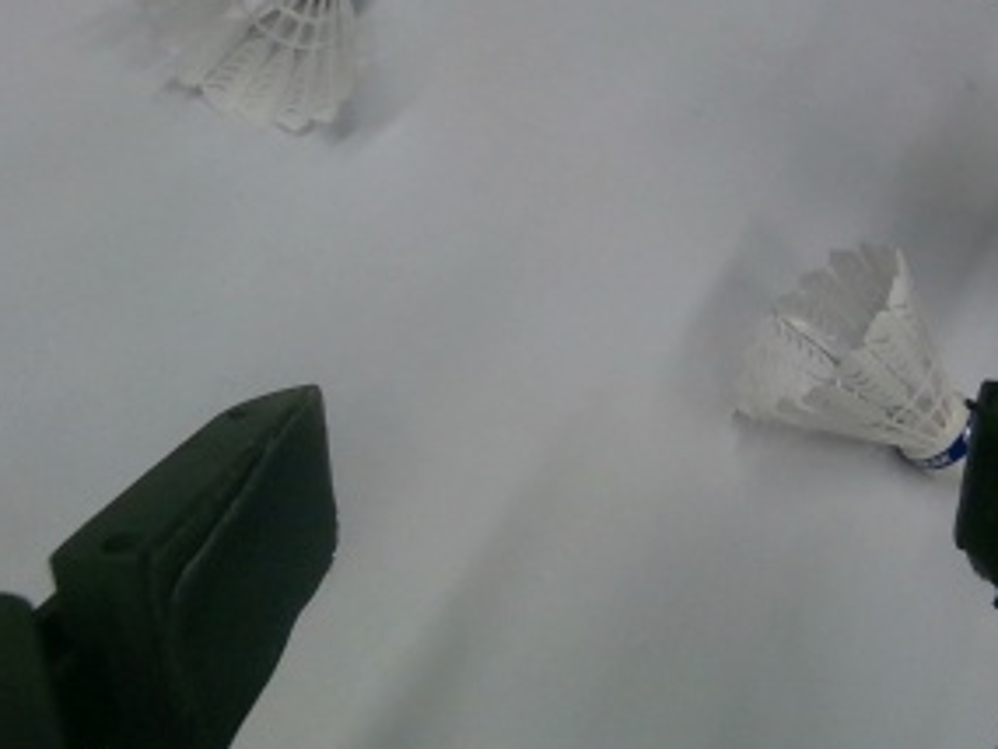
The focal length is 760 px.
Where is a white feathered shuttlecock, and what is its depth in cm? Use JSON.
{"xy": [253, 12], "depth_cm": 25.3}
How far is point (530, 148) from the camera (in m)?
0.265
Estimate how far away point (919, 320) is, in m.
0.211
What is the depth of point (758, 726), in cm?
20.6
